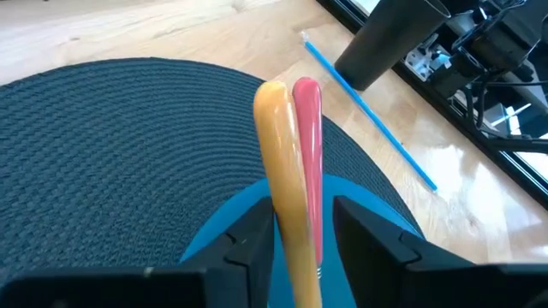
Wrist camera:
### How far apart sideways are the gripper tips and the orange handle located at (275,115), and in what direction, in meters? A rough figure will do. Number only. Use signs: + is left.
0.01

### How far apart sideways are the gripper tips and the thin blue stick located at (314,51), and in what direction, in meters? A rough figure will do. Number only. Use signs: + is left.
-0.04

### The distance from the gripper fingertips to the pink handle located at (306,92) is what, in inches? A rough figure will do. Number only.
2

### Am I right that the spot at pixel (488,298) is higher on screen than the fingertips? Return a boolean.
false

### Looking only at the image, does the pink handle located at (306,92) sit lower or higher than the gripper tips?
higher

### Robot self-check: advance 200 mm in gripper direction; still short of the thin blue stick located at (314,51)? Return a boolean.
true

